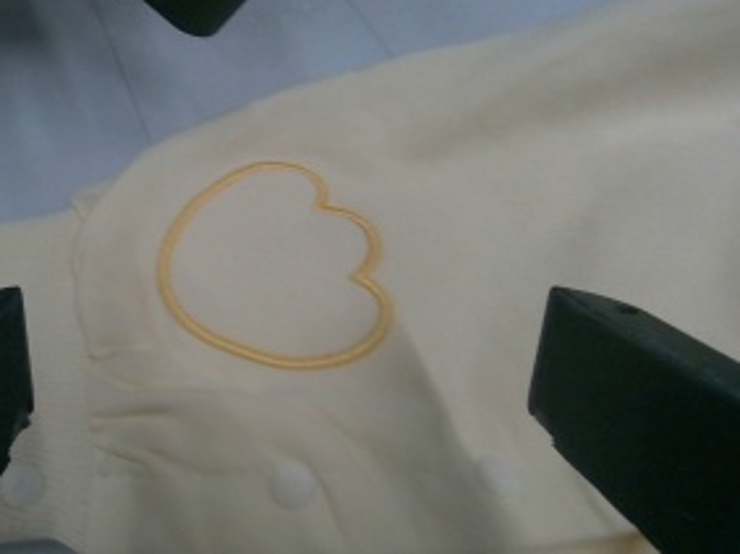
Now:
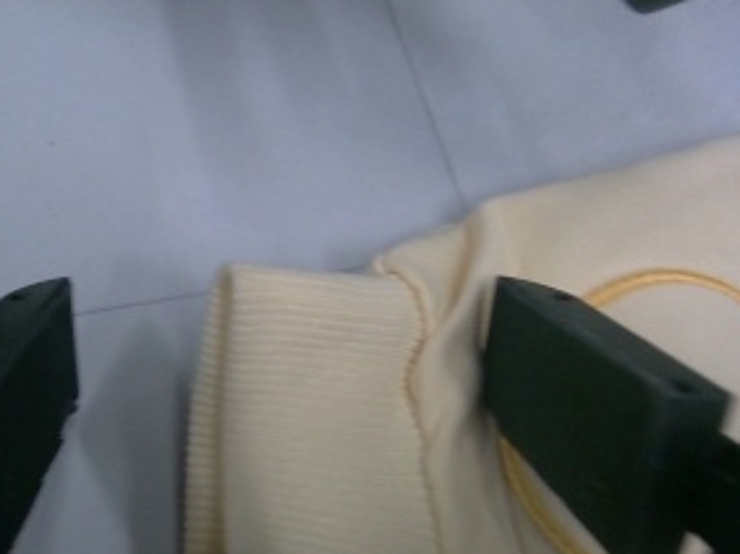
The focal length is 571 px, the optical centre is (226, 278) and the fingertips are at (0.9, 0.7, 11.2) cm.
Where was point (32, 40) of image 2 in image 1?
out of view
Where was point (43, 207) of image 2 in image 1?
out of view
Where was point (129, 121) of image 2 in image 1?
out of view
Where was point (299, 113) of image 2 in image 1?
[53, 132]
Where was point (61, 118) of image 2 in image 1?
out of view
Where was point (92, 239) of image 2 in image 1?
out of view
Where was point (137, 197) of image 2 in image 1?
out of view
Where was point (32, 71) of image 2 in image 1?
out of view
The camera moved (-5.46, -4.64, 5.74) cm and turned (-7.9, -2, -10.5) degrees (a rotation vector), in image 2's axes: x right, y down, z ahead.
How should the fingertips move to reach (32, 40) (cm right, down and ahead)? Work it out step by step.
Same point in image 1: out of view, so can't triangulate
Estimated depth ≈ 13.9 cm
Right of the camera = (x − centre x) × depth ÷ focal length = (32 − 226) × 13.9 ÷ 571 = -4.7 cm
Down from the camera = (y − centre y) × depth ÷ focal length = (40 − 278) × 13.9 ÷ 571 = -5.8 cm
Offset = (right, down, depth) − fingertips = (-4.7, -5.8, 13.9) − (0.9, 0.7, 11.2) = (-5.6, -6.5, 2.7) cm
Would closing now pinch that exact spot? no
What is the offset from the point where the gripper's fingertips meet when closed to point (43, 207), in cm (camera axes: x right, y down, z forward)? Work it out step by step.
Same point in image 1: out of view, so can't triangulate
Estimated depth ≈ 12.3 cm
Right of the camera = (x − centre x) × depth ÷ focal length = (43 − 226) × 12.3 ÷ 571 = -3.9 cm
Down from the camera = (y − centre y) × depth ÷ focal length = (207 − 278) × 12.3 ÷ 571 = -1.5 cm
Offset = (right, down, depth) − fingertips = (-3.9, -1.5, 12.3) − (0.9, 0.7, 11.2) = (-4.8, -2.2, 1.1) cm
Would closing now pinch that exact spot? no
